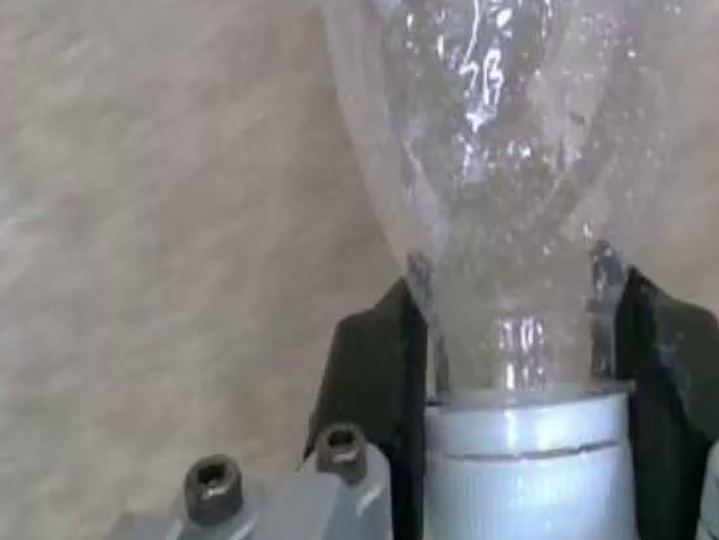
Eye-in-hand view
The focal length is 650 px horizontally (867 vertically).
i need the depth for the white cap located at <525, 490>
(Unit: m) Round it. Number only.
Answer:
0.10
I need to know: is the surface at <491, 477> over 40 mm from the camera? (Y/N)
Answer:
Y
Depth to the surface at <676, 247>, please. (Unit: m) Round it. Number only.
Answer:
0.20
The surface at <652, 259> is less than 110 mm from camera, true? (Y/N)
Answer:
N
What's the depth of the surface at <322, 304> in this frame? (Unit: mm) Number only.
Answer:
225
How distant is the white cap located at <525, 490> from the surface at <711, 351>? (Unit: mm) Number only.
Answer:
35
